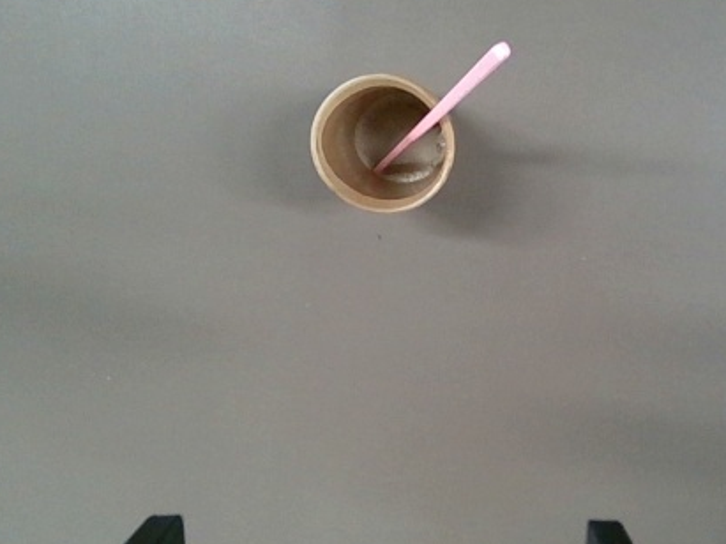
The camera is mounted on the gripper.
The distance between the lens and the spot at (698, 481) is 21.3 inches.
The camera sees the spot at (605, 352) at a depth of 20.9 inches.
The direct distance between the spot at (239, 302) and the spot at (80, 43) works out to 9.1 inches.
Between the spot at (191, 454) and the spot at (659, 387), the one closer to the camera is the spot at (659, 387).
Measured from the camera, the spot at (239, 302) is 22.5 inches away.
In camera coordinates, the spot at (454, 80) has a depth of 19.9 inches.
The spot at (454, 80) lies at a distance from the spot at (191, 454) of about 15.2 inches.
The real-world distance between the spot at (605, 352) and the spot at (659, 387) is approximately 2.2 inches.
